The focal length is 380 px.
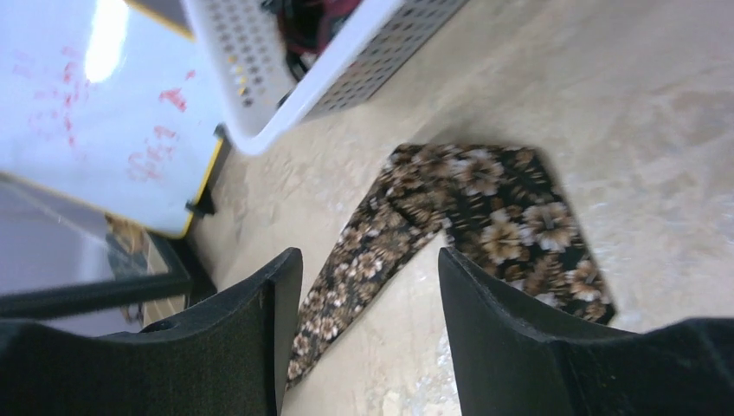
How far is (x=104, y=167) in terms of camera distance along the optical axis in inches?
19.56

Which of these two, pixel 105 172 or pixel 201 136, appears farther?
pixel 105 172

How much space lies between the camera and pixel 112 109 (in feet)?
1.411

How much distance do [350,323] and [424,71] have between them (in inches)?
9.19

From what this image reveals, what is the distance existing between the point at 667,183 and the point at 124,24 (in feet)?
1.496

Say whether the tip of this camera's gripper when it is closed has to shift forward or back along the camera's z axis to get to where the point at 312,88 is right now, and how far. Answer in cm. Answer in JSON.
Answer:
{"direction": "forward", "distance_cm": 5.2}

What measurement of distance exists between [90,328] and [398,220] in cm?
85.9

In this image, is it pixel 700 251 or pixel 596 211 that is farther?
pixel 596 211

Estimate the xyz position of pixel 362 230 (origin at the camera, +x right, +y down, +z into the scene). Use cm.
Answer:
(-1.0, 1.3, 31.4)

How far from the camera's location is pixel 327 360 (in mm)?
403

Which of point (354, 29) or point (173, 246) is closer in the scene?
point (354, 29)

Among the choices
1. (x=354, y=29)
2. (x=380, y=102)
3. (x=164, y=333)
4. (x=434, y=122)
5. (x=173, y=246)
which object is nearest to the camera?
(x=164, y=333)

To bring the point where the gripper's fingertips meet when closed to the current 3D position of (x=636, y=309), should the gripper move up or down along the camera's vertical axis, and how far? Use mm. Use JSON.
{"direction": "down", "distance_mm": 36}

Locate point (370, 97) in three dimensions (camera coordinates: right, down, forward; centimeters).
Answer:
(-0.3, -9.8, 31.4)

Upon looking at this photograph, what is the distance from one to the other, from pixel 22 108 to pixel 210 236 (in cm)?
26.4

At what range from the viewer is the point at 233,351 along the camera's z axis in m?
0.076

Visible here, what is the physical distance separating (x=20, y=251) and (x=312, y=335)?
0.802 metres

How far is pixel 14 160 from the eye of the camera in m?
0.494

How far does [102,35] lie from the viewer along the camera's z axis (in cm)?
36.8

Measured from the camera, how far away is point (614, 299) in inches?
8.17

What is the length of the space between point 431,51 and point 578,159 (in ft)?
0.416

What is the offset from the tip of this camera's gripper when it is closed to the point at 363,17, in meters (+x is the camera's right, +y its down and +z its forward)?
(-0.003, -0.106, 0.024)

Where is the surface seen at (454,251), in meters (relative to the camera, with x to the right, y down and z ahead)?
(0.029, 0.013, 0.134)

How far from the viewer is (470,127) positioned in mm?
255

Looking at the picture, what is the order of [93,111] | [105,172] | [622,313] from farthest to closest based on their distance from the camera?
1. [105,172]
2. [93,111]
3. [622,313]

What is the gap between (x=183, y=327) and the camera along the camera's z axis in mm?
71

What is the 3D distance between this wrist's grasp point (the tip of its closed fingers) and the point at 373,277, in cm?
17.9
